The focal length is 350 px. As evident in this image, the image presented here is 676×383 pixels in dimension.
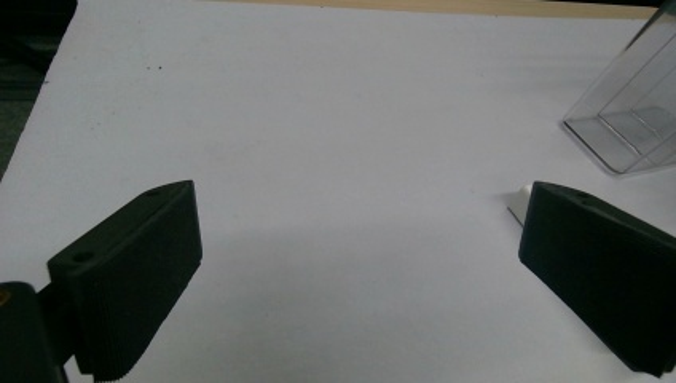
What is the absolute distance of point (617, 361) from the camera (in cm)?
16.4

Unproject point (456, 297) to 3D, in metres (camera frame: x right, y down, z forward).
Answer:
(0.059, 0.052, 0.171)

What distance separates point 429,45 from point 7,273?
334 mm

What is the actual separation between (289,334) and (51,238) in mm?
119

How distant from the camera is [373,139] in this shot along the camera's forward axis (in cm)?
23.2

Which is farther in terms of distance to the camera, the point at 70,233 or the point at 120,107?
the point at 120,107

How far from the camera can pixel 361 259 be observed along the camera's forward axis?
17.7cm

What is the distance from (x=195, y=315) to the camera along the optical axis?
0.148 m

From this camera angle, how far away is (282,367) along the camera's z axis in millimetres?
141

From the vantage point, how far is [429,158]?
229 millimetres

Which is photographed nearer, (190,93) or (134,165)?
(134,165)

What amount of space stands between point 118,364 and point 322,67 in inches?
9.84

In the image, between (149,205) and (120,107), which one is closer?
(149,205)

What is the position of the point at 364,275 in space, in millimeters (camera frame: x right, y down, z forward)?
(13, 41, 172)

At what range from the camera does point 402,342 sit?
154 mm

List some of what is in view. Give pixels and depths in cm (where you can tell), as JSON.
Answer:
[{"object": "clear box", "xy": [630, 120]}, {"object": "white block", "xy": [520, 198], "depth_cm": 20.1}]

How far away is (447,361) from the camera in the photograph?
0.499 feet

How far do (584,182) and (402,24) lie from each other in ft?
0.709
